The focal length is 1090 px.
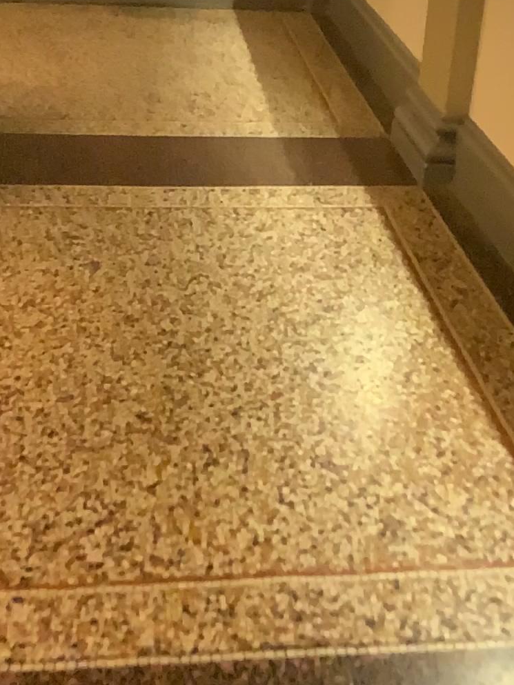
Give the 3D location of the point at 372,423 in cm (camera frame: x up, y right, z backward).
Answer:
(-18, 26, -250)

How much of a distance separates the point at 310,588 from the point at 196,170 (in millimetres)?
2163

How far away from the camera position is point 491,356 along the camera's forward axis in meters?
2.77

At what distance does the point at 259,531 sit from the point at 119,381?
2.06 feet

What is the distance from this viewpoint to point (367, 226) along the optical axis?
3481 millimetres

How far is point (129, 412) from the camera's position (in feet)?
8.21

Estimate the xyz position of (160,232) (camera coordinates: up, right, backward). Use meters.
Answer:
(0.35, -0.30, -3.39)

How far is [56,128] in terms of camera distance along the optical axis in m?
4.16

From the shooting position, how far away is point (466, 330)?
289cm

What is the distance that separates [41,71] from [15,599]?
3309mm

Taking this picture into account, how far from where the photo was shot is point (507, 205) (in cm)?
332

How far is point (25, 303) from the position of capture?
9.63ft

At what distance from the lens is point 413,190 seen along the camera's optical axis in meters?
3.80

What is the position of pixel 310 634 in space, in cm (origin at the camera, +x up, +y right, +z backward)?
(-50, 9, -191)

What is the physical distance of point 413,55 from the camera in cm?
463
